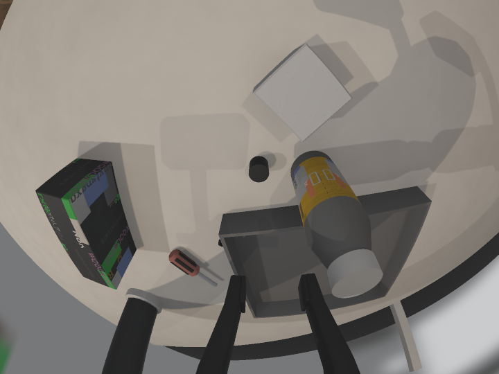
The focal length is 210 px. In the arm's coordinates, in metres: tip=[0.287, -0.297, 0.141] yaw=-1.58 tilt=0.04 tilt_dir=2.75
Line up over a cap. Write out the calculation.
Cap: pixel (258, 169)
Going straight down, the gripper lands at: (267, 179)
Error right in the picture ≈ -0.008 m
Error up in the picture ≈ 0.021 m
Picture right, in the arm's axes = (cos(yaw), sin(yaw)) = (cos(-1.58), sin(-1.58)) = (-0.009, -1.000)
Picture up, in the arm's axes = (-sin(yaw), cos(yaw)) = (1.000, -0.009)
Move = error right × picture right + error up × picture up = -0.008 × (-0.009, -1.000) + 0.021 × (1.000, -0.009) = (0.021, 0.008) m
Goal = tip + move = (0.287, -0.297) + (0.021, 0.008) = (0.308, -0.289) m
Distance to move = √(0.021² + 0.008²) = 0.022 m
Lined up before moving (within 0.02 m)? 0.022 ≥ 0.02, so no
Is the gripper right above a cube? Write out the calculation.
Cube: pixel (302, 92)
Going straight down, the gripper lands at: (267, 179)
Error right in the picture ≈ 0.019 m
Error up in the picture ≈ 0.091 m
Picture right, in the arm's axes = (cos(yaw), sin(yaw)) = (cos(-1.58), sin(-1.58)) = (-0.009, -1.000)
Picture up, in the arm's axes = (-sin(yaw), cos(yaw)) = (1.000, -0.009)
Move = error right × picture right + error up × picture up = 0.019 × (-0.009, -1.000) + 0.091 × (1.000, -0.009) = (0.091, -0.020) m
Goal = tip + move = (0.287, -0.297) + (0.091, -0.020) = (0.378, -0.317) m
Distance to move = √(0.091² + (-0.020)²) = 0.093 m
Lined up (within 0.02 m)? 0.093 ≥ 0.02, so no
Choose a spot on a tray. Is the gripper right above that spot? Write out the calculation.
Tray: pixel (293, 257)
Going straight down, the gripper lands at: (267, 179)
Error right in the picture ≈ 0.040 m
Error up in the picture ≈ -0.121 m
Picture right, in the arm's axes = (cos(yaw), sin(yaw)) = (cos(-1.58), sin(-1.58)) = (-0.009, -1.000)
Picture up, in the arm's axes = (-sin(yaw), cos(yaw)) = (1.000, -0.009)
Move = error right × picture right + error up × picture up = 0.040 × (-0.009, -1.000) + (-0.121) × (1.000, -0.009) = (-0.121, -0.039) m
Goal = tip + move = (0.287, -0.297) + (-0.121, -0.039) = (0.166, -0.336) m
Distance to move = √((-0.121)² + (-0.039)²) = 0.127 m
Lined up (within 0.02 m)? 0.127 ≥ 0.02, so no
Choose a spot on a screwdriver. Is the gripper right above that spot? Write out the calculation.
Screwdriver: pixel (187, 265)
Going straight down, the gripper lands at: (267, 179)
Error right in the picture ≈ -0.107 m
Error up in the picture ≈ -0.129 m
Picture right, in the arm's axes = (cos(yaw), sin(yaw)) = (cos(-1.58), sin(-1.58)) = (-0.009, -1.000)
Picture up, in the arm's axes = (-sin(yaw), cos(yaw)) = (1.000, -0.009)
Move = error right × picture right + error up × picture up = -0.107 × (-0.009, -1.000) + (-0.129) × (1.000, -0.009) = (-0.128, 0.108) m
Goal = tip + move = (0.287, -0.297) + (-0.128, 0.108) = (0.159, -0.189) m
Distance to move = √((-0.128)² + 0.108²) = 0.167 m
Lined up (within 0.02 m)? 0.167 ≥ 0.02, so no
